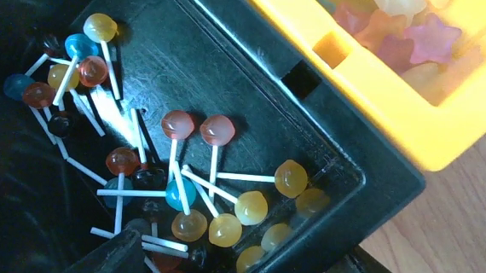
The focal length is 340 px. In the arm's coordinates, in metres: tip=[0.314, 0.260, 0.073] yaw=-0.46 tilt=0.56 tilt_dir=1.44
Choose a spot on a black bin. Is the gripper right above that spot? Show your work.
Black bin: at (194, 51)
Where the gripper would land: (260, 221)
Error right in the picture ≈ -0.033 m
Error up in the picture ≈ 0.078 m
Picture right, in the arm's axes = (cos(yaw), sin(yaw)) = (cos(-0.46), sin(-0.46)) = (0.896, -0.444)
Picture up, in the arm's axes = (-sin(yaw), cos(yaw)) = (0.444, 0.896)
Move = error right * picture right + error up * picture up = -0.033 * (0.896, -0.444) + 0.078 * (0.444, 0.896) = (0.005, 0.085) m
Target = tip + move = (0.314, 0.260) + (0.005, 0.085) = (0.319, 0.345) m
Length of the move = sqrt(0.005^2 + 0.085^2) = 0.085 m
Lined up (within 0.02 m)? 0.085 >= 0.02, so no
